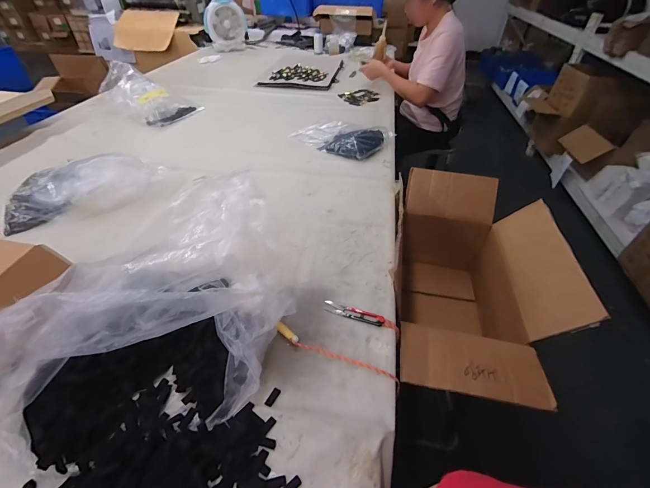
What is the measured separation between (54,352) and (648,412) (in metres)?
1.779

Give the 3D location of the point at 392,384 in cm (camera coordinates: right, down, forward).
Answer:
(9.7, 20.2, 45.4)

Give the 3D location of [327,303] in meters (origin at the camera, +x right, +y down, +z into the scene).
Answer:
(0.004, 0.106, 0.560)

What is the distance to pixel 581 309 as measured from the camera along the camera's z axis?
56.4 centimetres

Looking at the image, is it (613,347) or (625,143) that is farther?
(625,143)

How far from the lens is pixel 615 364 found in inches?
49.30

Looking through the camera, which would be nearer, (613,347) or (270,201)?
(270,201)

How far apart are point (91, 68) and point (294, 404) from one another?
98.97 inches

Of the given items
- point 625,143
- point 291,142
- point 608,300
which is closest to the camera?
point 291,142

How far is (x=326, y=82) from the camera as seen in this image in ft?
5.107

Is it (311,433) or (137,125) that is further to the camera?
(137,125)

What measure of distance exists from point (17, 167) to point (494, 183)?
1.344m

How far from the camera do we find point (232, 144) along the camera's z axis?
3.468 ft

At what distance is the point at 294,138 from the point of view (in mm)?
1057

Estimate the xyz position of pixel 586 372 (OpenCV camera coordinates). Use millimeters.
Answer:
(1046, 513, 1261)

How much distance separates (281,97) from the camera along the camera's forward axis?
1429 mm

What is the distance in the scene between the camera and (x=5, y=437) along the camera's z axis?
13.40 inches

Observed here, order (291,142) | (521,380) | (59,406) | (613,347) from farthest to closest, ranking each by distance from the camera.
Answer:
1. (613,347)
2. (291,142)
3. (521,380)
4. (59,406)

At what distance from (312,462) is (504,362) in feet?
1.239

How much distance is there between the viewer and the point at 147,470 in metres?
0.345

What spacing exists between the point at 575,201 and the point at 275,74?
208.9 centimetres

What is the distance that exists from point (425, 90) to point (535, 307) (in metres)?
1.056

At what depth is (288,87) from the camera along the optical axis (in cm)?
150.3
